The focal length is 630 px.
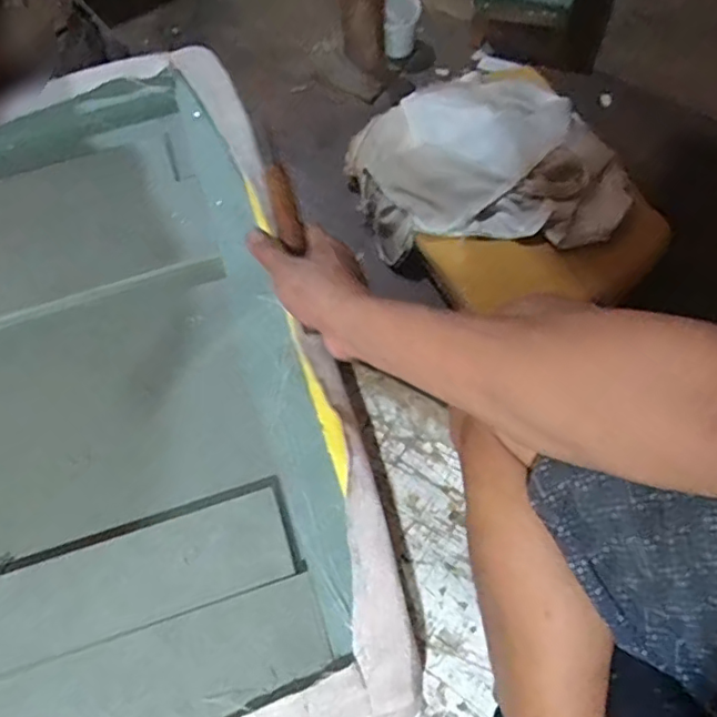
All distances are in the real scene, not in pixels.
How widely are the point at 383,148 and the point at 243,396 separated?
3.375ft

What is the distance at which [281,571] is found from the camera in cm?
50.1

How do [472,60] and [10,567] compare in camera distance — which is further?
[472,60]

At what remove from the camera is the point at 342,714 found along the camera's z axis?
1.474 feet

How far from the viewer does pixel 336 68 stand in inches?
63.55

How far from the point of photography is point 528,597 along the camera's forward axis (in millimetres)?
436

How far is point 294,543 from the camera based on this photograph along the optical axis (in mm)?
515

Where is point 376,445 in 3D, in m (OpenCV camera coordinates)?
(0.017, 0.081, 0.585)

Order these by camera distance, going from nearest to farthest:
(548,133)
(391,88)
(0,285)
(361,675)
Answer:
(361,675) < (0,285) < (548,133) < (391,88)

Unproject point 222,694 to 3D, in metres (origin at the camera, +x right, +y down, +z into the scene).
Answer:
(-0.100, 0.246, 0.462)

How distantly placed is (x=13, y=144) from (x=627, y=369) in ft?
2.176

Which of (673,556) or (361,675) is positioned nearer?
(673,556)

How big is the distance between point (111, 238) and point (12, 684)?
0.397m

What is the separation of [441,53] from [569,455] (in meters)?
1.616

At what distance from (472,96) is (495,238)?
14.56 inches

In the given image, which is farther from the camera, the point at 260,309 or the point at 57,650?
the point at 260,309

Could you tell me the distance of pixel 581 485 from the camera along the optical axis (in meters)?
0.415

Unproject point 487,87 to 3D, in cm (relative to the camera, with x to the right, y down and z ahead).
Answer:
(30.2, -63.4, 147.3)

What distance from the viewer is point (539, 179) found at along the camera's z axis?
1375 mm

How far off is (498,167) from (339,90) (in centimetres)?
50.2

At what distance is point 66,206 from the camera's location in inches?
24.81

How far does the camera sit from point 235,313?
23.48 inches

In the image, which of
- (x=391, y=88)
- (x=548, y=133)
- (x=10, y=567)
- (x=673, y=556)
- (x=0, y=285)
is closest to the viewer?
(x=673, y=556)
